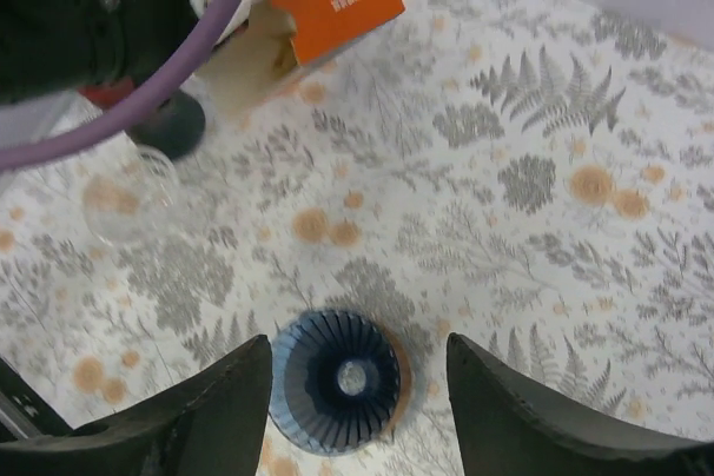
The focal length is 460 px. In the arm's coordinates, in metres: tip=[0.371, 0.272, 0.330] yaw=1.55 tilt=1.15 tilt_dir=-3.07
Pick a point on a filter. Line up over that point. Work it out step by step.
Filter: pixel (337, 377)
Where the gripper would land: (426, 391)
Error right in the picture ≈ -0.066 m
Error up in the picture ≈ 0.009 m
Picture right, in the arm's axes = (cos(yaw), sin(yaw)) = (cos(1.55), sin(1.55)) = (0.021, 1.000)
Picture up, in the arm's axes = (-sin(yaw), cos(yaw)) = (-1.000, 0.021)
Move = error right × picture right + error up × picture up = -0.066 × (0.021, 1.000) + 0.009 × (-1.000, 0.021) = (-0.010, -0.066) m
Target = tip + move = (0.371, 0.272) + (-0.010, -0.066) = (0.361, 0.206) m
Length of the move = √((-0.010)² + (-0.066)²) = 0.067 m
Lined up to begin with (within 0.02 m)? 0.067 ≥ 0.02, so no
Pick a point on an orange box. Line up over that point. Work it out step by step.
Orange box: pixel (292, 35)
Where the gripper would land: (426, 391)
Error right in the picture ≈ -0.065 m
Error up in the picture ≈ 0.228 m
Picture right, in the arm's axes = (cos(yaw), sin(yaw)) = (cos(1.55), sin(1.55)) = (0.021, 1.000)
Picture up, in the arm's axes = (-sin(yaw), cos(yaw)) = (-1.000, 0.021)
Move = error right × picture right + error up × picture up = -0.065 × (0.021, 1.000) + 0.228 × (-1.000, 0.021) = (-0.229, -0.060) m
Target = tip + move = (0.371, 0.272) + (-0.229, -0.060) = (0.142, 0.212) m
Length of the move = √((-0.229)² + (-0.060)²) = 0.237 m
Lined up to begin with (within 0.02 m)? 0.237 ≥ 0.02, so no
